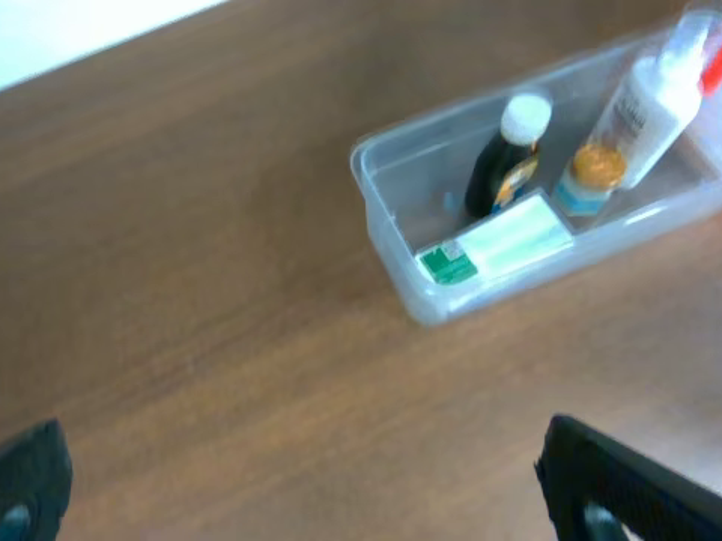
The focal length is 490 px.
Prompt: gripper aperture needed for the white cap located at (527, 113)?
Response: about 0.030m

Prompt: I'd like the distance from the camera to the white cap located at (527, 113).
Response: about 0.336m

